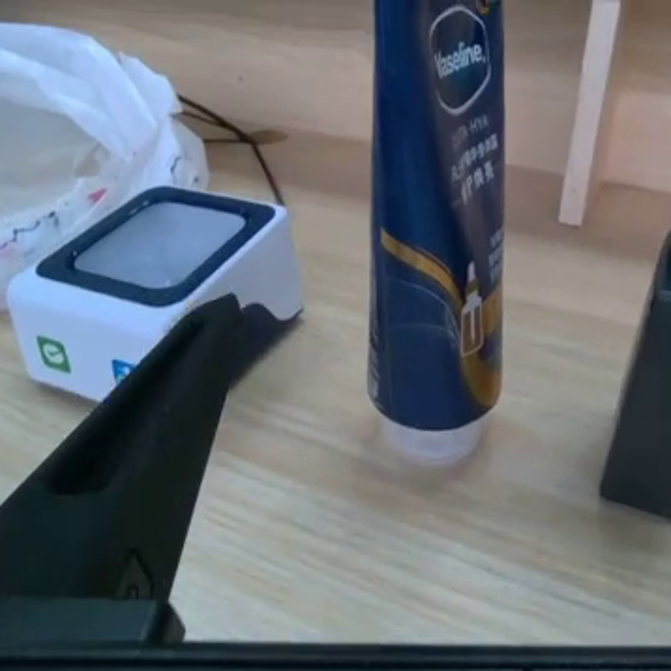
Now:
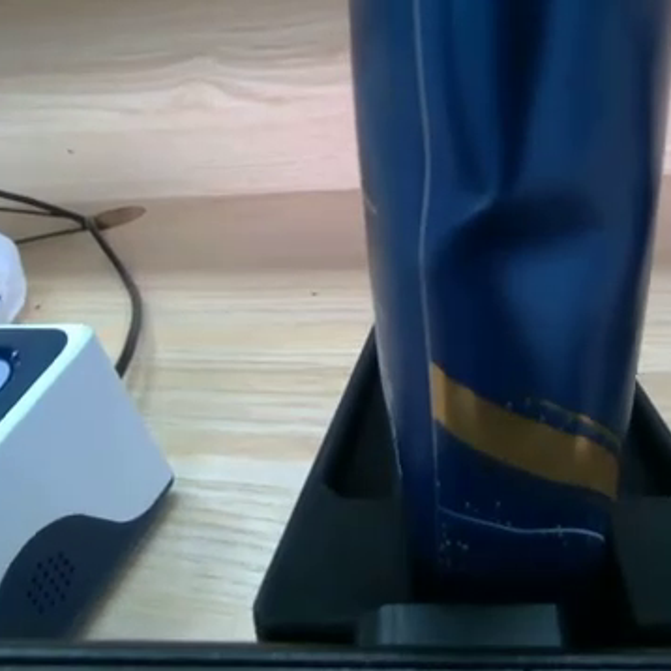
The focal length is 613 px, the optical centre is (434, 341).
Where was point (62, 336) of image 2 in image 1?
[272, 210]
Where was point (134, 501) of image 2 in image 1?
[285, 310]
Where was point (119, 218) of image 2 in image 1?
[266, 138]
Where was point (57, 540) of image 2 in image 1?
[250, 316]
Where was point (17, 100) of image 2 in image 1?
[212, 33]
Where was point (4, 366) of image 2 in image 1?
[242, 220]
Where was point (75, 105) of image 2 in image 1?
[254, 46]
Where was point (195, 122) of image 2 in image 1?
[340, 77]
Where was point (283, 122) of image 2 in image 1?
hidden
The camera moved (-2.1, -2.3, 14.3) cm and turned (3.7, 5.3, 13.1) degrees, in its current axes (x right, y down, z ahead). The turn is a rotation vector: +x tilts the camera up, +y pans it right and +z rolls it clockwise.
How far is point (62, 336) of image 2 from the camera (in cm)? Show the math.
Match in image 1: (272, 210)
Lens distortion: small
Without the rotation = (272, 210) rotated by (-3.7, -5.3, -13.1) degrees = (190, 294)
Shift in x = 190 - 62 = 128 px
Pixels from centre = 190 - 434 = -244 px
Depth = (focal length * move right - pixels from centre * move ahead) / shift = (613 * (-2.1) - (-244) * 14.3) / 128 = (-1287.3 - (-3489.2)) / 128 = 2201.9 / 128 = 17.2 cm
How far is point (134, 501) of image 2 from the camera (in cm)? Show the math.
Match in image 1: (285, 310)
Lens distortion: small
Without the rotation = (285, 310) rotated by (-3.7, -5.3, -13.1) degrees = (225, 391)
Shift in y = 391 - 501 = -110 px
Pixels from centre = 391 - 341 = 50 px
Depth = (focal length * move down - pixels from centre * move ahead) / shift = (613 * (-2.3) - 50 * 14.3) / (-110) = (-1409.9 - 715) / (-110) = -2124.9 / (-110) = 19.3 cm
